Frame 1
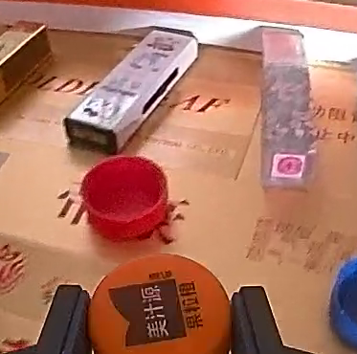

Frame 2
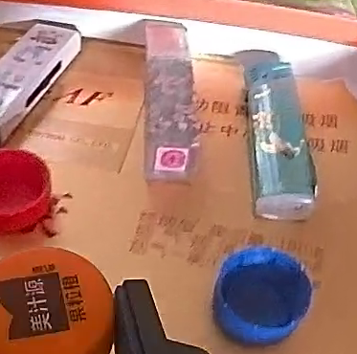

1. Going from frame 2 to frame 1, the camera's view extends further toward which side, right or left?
left
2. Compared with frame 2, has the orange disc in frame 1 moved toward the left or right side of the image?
right
